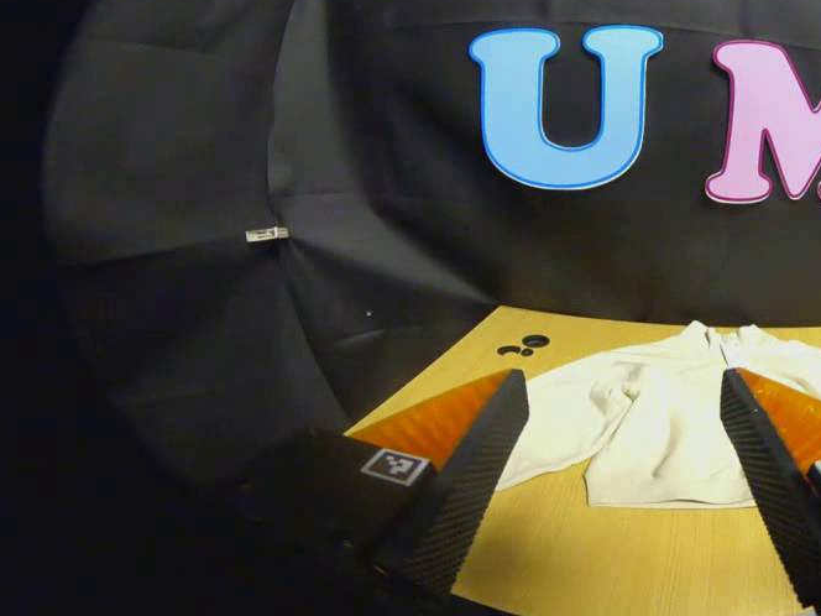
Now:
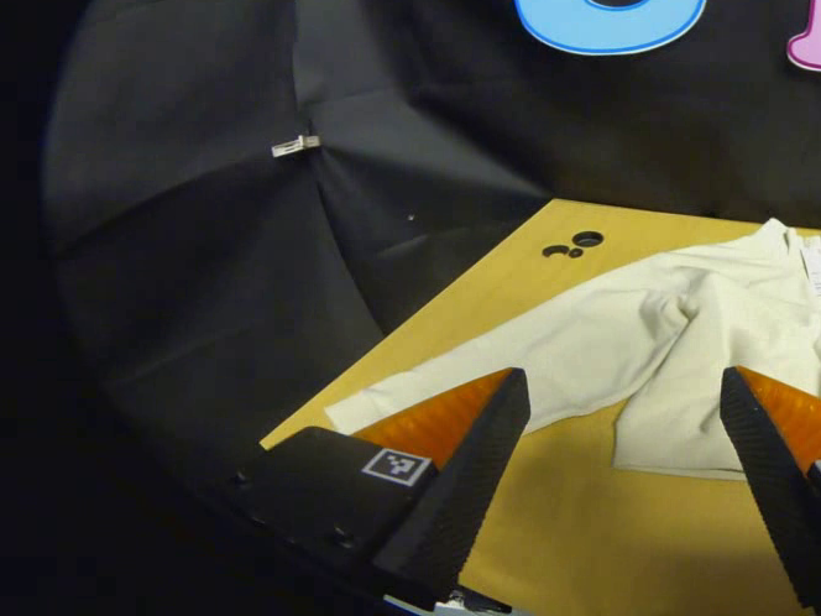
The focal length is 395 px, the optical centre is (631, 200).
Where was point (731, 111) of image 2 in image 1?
[657, 234]
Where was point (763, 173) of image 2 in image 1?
[686, 285]
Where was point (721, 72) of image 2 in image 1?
[650, 203]
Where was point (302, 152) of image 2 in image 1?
[272, 242]
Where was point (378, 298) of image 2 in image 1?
[339, 380]
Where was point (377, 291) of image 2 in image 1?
[338, 374]
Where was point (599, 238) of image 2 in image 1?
[545, 340]
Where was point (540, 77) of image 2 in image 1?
[496, 197]
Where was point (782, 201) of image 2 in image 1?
[702, 306]
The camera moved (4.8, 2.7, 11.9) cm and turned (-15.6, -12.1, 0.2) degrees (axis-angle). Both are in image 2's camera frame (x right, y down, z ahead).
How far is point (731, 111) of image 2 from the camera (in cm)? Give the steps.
In image 1: (657, 234)
Lens distortion: too large to triangulate
Estimated depth ≈ 55.0 cm
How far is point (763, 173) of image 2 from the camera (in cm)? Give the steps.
In image 1: (686, 285)
Lens distortion: too large to triangulate
Estimated depth ≈ 59.8 cm
